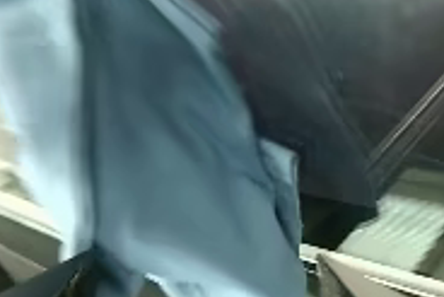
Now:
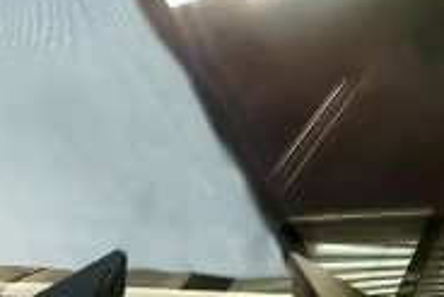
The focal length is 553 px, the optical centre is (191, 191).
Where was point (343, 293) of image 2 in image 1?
on the gripper
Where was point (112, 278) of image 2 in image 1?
on the gripper
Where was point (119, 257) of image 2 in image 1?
on the gripper
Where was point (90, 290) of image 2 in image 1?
on the gripper
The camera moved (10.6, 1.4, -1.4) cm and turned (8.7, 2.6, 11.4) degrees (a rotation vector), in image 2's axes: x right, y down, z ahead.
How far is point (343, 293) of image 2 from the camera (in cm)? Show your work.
In image 1: it moves with the camera, so can't triangulate
Depth ≈ 13.1 cm
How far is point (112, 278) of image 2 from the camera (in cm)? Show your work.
In image 1: it moves with the camera, so can't triangulate
Depth ≈ 14.9 cm
